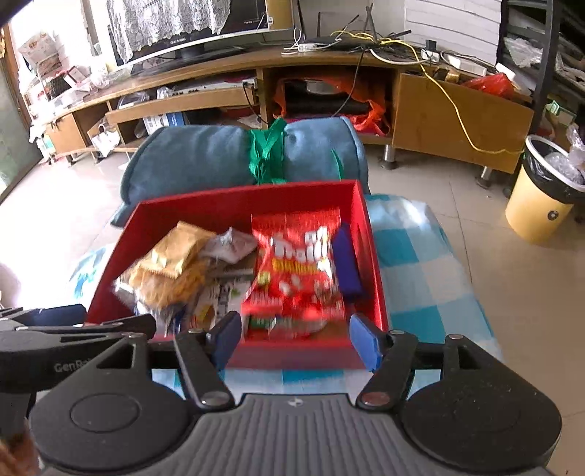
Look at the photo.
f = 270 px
Behind the red snack bag at pixel [299, 264], at a greater camera distance, sits the golden cracker packet at pixel [175, 248], by 4.0 cm.
The red box at pixel [237, 205] has a depth from the camera of 30.4 cm.
A straight line from the purple packet at pixel [347, 260] to the golden cracker packet at pixel [175, 248] would be 16.3 cm long.
Of the purple packet at pixel [347, 260] and the rolled blue blanket at pixel [189, 160], the one sitting further away is the rolled blue blanket.
The camera sees the point at [405, 274] at a depth of 27.8 cm.
The camera is separated from the point at [74, 156] by 127.3 cm.
The picture puts the point at [259, 311] at a depth of 18.6 cm.
In this image, the depth of the point at [127, 95] is roughly 78.0 cm.
